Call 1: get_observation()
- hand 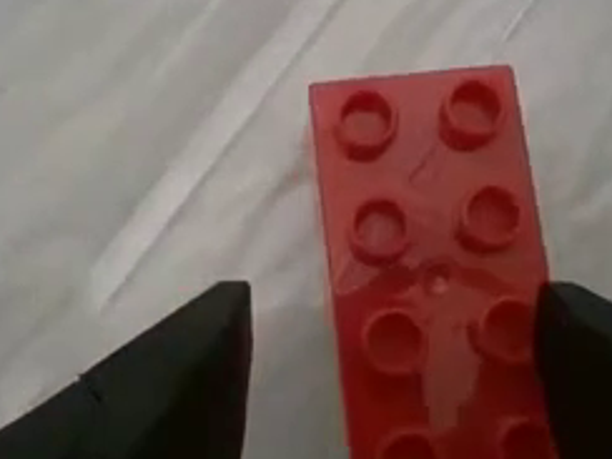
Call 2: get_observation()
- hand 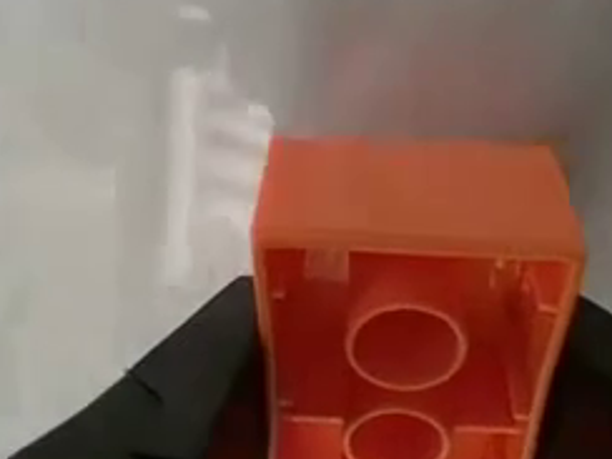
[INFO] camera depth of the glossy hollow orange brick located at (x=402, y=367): 9.1cm.
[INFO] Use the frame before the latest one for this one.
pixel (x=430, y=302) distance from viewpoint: 11.4cm.
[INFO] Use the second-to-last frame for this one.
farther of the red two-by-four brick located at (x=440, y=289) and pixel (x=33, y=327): Pixel (x=33, y=327).
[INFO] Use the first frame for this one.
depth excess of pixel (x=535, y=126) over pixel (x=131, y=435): 7.6cm.
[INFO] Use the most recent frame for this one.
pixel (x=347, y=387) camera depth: 9.5cm.
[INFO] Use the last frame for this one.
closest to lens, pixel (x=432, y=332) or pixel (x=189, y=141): Pixel (x=432, y=332).
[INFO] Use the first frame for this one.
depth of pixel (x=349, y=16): 14.7cm.
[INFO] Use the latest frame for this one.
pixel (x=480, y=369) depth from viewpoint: 9.6cm.
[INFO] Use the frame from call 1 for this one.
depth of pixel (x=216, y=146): 14.2cm.
